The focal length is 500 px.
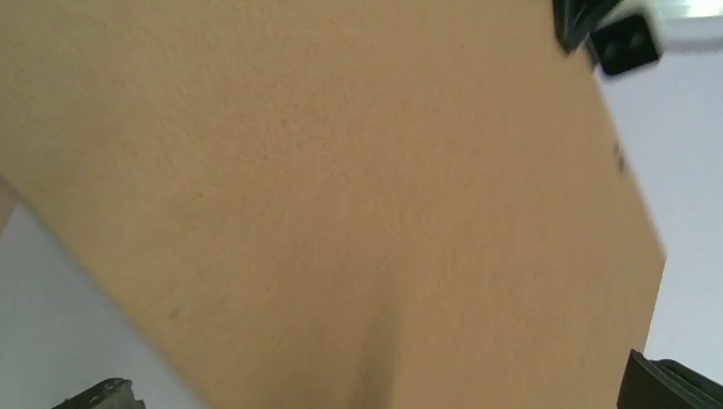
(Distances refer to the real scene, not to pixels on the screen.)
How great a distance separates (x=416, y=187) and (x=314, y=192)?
46mm

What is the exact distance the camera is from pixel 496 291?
200mm

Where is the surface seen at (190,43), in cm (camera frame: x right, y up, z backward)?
(-4.2, 3.9, -12.4)

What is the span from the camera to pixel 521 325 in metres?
0.209

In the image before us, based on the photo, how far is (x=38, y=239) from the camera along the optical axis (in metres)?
0.268

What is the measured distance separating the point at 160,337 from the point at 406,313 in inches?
3.13

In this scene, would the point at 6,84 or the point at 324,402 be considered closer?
the point at 6,84

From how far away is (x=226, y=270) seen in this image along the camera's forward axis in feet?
0.390

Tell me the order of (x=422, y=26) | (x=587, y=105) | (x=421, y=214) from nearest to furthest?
1. (x=421, y=214)
2. (x=422, y=26)
3. (x=587, y=105)

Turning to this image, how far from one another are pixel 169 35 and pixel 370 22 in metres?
0.076

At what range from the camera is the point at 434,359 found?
166 mm

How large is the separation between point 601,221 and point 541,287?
9.0cm

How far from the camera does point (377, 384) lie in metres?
0.146

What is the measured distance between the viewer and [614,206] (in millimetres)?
307

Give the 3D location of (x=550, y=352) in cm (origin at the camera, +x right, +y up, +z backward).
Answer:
(8.6, -6.8, -22.2)

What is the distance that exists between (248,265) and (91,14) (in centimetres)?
6.5

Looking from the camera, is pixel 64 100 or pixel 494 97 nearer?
pixel 64 100

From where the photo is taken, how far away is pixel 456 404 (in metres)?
0.170

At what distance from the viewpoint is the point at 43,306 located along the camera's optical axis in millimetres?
271

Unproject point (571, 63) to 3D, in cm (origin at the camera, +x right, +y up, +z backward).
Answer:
(12.5, 8.4, -29.7)

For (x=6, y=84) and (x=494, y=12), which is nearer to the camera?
(x=6, y=84)

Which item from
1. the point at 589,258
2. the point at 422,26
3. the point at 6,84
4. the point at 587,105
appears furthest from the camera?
the point at 587,105

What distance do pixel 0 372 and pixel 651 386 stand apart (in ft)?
0.946
